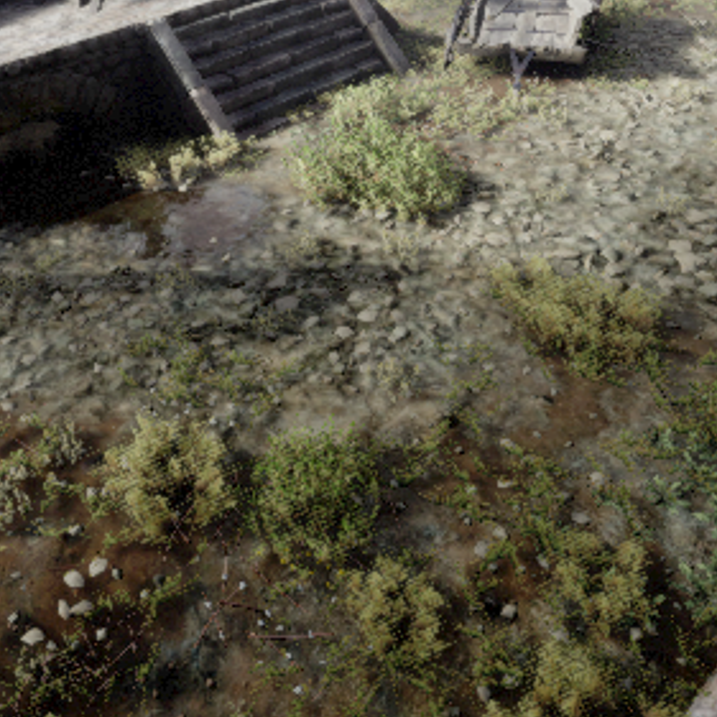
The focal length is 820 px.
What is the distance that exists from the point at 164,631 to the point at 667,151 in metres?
8.32

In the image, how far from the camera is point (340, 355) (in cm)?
758

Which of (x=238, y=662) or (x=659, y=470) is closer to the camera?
(x=238, y=662)

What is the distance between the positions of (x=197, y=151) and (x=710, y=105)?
23.5 feet

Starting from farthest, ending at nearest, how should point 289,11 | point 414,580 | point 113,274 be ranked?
point 289,11
point 113,274
point 414,580

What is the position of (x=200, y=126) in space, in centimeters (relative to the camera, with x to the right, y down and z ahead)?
(-225, -330, 1103)

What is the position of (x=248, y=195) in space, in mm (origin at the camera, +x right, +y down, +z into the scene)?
(-1388, -2065, 9952)

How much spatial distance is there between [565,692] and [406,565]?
120cm

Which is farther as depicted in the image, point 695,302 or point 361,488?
point 695,302

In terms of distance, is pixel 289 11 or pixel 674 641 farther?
pixel 289 11

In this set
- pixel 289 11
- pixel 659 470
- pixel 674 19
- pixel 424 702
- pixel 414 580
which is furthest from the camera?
pixel 674 19

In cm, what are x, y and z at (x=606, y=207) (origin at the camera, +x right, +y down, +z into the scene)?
(275, -177, 952)

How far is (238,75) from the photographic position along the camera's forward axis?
11.3 m

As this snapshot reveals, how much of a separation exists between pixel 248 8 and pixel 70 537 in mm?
8731

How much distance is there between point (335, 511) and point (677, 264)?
180 inches

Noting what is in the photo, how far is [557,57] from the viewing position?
1269 cm

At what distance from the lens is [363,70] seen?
12.6 meters

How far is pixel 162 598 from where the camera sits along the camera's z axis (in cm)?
590

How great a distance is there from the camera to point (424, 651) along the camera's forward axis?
561 centimetres

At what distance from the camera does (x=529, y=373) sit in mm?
7373

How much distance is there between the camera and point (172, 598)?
19.4ft

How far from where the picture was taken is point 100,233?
9311 millimetres

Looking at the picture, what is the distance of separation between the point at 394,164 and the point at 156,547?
217 inches
